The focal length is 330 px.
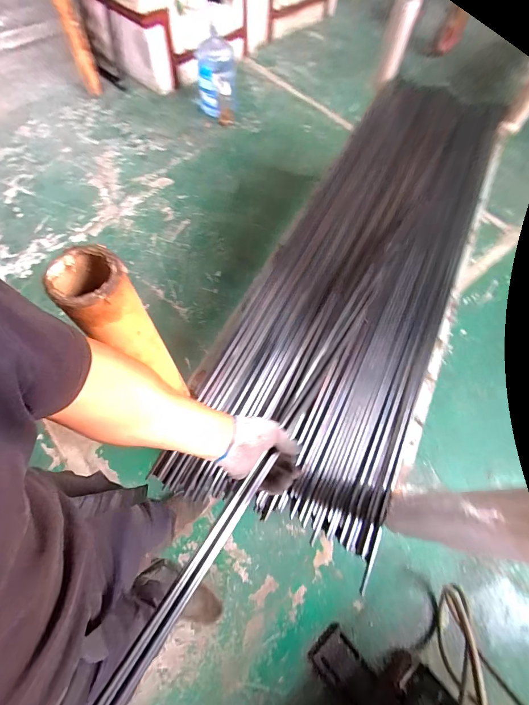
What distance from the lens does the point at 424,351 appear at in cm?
91.7

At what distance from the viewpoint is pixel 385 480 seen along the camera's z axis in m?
0.775

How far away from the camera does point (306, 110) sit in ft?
6.545

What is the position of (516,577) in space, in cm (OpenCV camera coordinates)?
(89.6, 79.9, 116.8)

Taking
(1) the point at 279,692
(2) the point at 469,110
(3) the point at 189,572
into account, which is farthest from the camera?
(2) the point at 469,110

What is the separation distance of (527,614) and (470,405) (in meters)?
0.728

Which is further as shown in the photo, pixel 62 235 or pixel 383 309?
pixel 62 235

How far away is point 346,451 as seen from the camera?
2.671ft

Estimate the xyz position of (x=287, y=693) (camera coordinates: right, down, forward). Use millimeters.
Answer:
(73, 1080, 1039)

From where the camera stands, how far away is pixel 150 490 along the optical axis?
3.865ft

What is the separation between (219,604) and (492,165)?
5.795ft

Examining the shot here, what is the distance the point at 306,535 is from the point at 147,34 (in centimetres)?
297.4

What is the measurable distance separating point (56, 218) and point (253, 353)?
1651 mm

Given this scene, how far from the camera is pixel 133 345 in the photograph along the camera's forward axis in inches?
19.22

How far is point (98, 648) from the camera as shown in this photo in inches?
12.94

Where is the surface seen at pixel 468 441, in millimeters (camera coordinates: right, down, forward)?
(848, 370, 1368)

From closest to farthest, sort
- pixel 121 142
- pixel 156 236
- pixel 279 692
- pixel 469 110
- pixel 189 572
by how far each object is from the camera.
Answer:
pixel 189 572
pixel 279 692
pixel 469 110
pixel 156 236
pixel 121 142

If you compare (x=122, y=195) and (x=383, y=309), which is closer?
(x=383, y=309)

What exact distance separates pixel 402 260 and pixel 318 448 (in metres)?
0.634

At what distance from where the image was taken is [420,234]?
1.054m

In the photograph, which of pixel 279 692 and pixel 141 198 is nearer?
pixel 279 692

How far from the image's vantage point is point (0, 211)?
1854 millimetres

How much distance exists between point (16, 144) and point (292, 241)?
202.6cm
